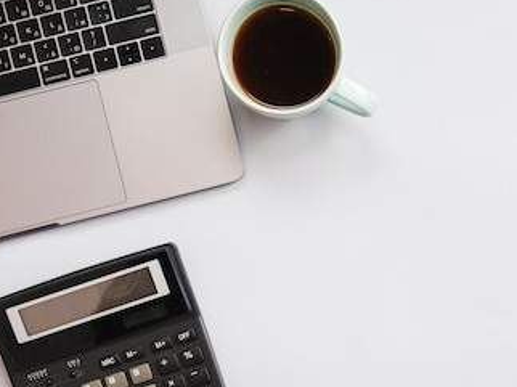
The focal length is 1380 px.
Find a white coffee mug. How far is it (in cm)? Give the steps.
Location: (286, 57)
Edges: (227, 16), (371, 114)
Apparent size = sqrt((371 - 227)**2 + (114 - 16)**2) = 174 px
Actual size ~ 13.1 cm
Distance = focal length * actual size / apparent size = 1380 * 13.1 / 174 = 103.9 cm
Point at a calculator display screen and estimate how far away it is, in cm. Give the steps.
Location: (89, 301)
Edges: (12, 326), (164, 277)
Apparent size = sqrt((164 - 12)**2 + (326 - 277)**2) = 160 px
Actual size ~ 12.3 cm
Distance = focal length * actual size / apparent size = 1380 * 12.3 / 160 = 106.1 cm
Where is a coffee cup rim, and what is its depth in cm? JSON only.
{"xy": [232, 34], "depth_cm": 102.4}
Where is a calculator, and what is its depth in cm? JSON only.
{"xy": [111, 366], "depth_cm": 105.6}
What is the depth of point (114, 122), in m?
1.051
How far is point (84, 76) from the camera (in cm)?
104.8
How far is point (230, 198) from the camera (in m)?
1.072
